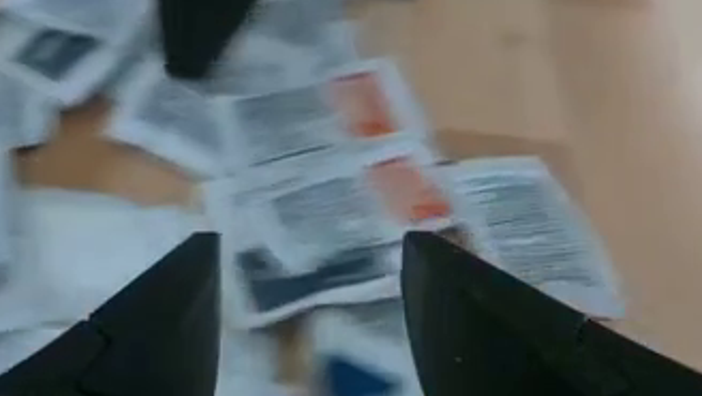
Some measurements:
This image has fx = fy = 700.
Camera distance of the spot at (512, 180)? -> about 8.1 inches
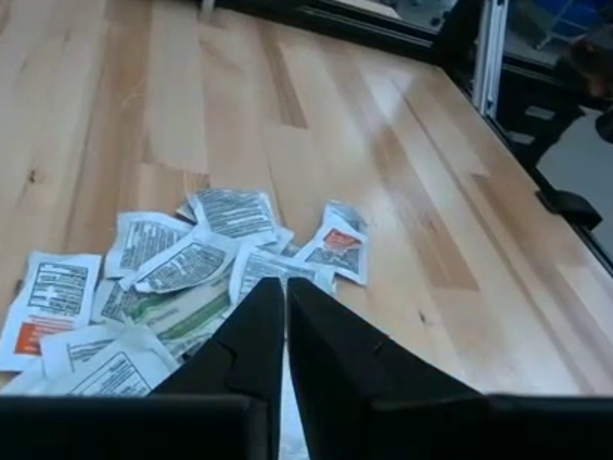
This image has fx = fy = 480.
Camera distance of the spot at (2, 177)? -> about 9.4 inches
